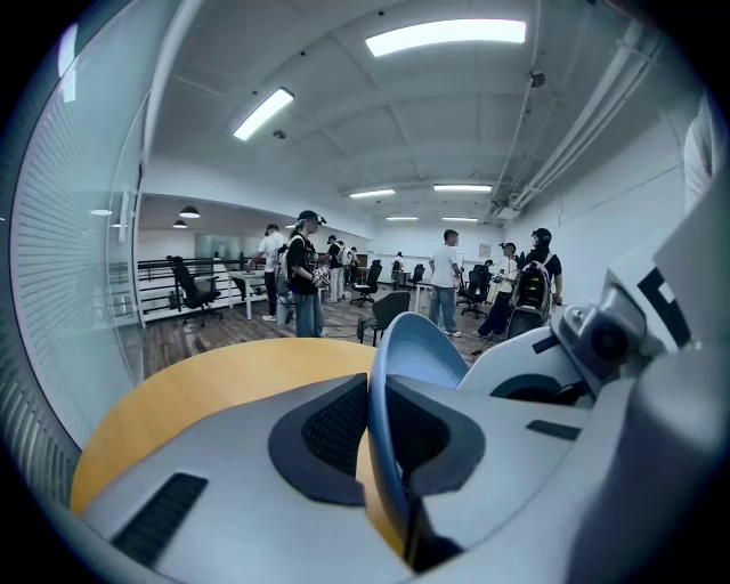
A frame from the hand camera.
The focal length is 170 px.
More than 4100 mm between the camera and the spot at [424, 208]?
Yes.
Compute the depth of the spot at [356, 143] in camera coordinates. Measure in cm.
It's about 310.4 cm away.
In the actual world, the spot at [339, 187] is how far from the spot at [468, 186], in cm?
The distance is about 401.4 cm.
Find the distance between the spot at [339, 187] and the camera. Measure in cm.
I'd estimate 527.0 cm.
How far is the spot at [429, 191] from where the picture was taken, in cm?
Close to 481.6 cm.
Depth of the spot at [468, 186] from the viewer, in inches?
About 118.3 in.
